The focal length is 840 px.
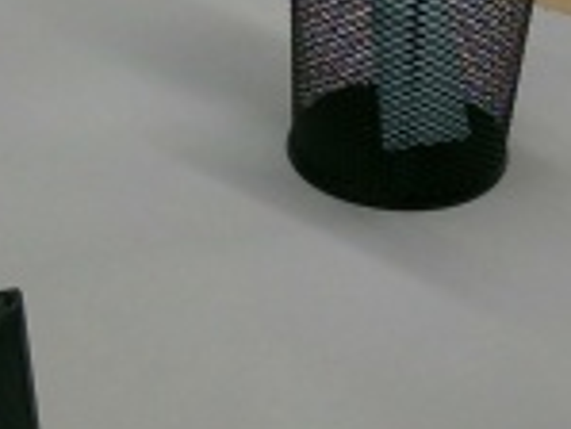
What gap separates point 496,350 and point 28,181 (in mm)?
173

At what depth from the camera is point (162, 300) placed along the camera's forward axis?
0.25m

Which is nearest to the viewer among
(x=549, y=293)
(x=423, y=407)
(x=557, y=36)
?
(x=423, y=407)

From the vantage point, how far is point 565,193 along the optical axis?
0.965 ft

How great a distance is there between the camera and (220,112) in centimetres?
34.3

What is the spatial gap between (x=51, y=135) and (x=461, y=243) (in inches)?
6.42

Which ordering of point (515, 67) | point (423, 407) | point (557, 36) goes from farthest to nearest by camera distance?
point (557, 36)
point (515, 67)
point (423, 407)

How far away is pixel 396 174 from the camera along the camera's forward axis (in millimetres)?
280

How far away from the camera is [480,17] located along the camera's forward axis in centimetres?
25.2

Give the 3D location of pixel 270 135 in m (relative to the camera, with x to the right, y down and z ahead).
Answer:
(-0.005, -0.030, 0.327)

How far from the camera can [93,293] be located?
0.25m

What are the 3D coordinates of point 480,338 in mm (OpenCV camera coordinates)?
(56, 36, 232)

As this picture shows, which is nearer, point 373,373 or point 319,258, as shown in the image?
point 373,373

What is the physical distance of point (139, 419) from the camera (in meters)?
0.21

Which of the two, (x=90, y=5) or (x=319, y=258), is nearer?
(x=319, y=258)

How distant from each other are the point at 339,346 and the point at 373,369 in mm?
13

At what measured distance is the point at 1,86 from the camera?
0.36m

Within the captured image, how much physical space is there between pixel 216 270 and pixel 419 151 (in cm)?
7.7

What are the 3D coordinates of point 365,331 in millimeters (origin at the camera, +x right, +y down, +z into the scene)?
(23, 34, 236)

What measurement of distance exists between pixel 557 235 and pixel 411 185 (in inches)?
2.02

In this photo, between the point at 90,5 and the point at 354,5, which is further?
the point at 90,5

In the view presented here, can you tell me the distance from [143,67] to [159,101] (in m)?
0.04

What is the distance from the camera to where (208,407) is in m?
0.21
